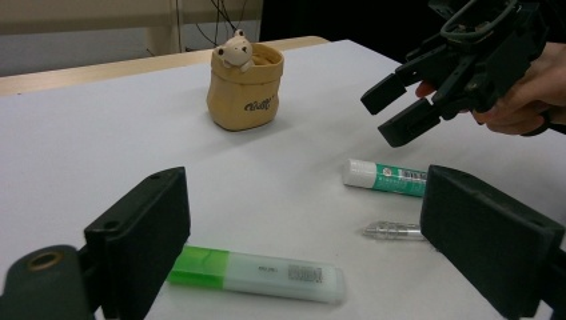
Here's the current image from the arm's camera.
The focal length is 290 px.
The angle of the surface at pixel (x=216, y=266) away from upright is 86 deg.
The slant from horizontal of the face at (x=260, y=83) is 88 deg.
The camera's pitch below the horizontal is 40 deg.
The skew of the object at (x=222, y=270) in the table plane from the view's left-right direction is 3 deg.
